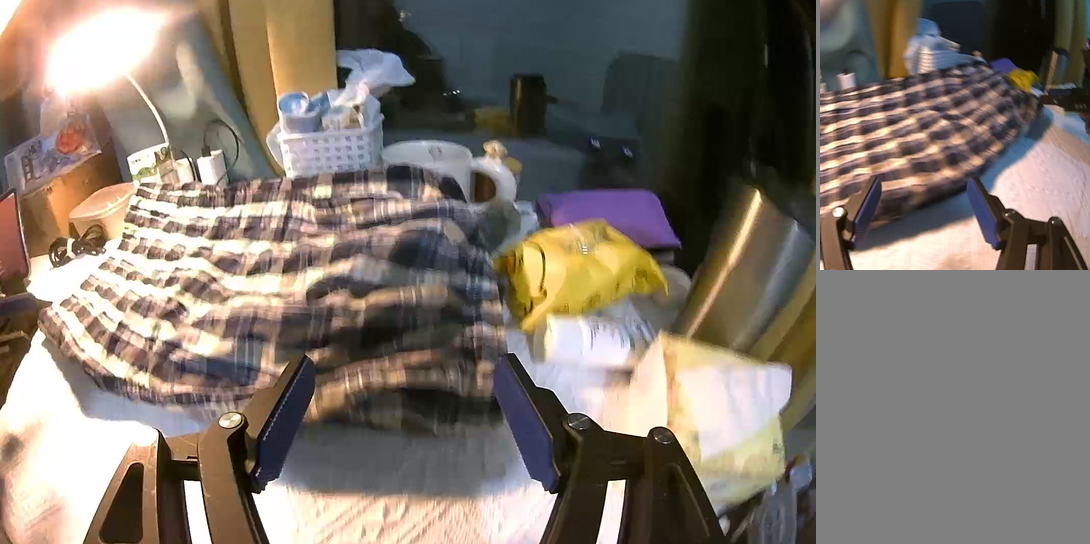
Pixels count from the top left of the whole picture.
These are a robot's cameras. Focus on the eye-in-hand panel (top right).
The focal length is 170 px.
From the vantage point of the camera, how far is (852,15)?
0.214 m

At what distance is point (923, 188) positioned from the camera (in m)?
0.153

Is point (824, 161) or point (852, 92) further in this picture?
point (852, 92)

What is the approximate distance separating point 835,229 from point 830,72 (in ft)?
1.193

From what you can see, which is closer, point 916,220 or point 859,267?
point 859,267

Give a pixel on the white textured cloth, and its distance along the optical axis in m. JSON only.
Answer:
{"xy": [1032, 179], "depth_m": 0.214}

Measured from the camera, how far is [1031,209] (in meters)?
0.176

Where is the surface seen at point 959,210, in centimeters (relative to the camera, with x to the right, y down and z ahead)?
(0.8, 8.2, 17.1)

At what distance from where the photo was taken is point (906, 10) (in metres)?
0.292

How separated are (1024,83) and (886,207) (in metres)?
0.436

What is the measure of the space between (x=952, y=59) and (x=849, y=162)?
32.3cm

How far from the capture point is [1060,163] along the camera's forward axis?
24.4 centimetres

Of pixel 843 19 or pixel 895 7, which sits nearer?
pixel 843 19

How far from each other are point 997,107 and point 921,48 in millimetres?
207

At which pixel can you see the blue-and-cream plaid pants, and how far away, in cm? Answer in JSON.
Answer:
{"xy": [912, 131], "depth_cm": 24.0}

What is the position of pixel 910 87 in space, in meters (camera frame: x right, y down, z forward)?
(-0.087, -0.097, 0.317)

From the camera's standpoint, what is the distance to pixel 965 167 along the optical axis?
196 mm

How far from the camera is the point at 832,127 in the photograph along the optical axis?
0.222 meters

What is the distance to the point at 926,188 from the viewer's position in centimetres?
15.5
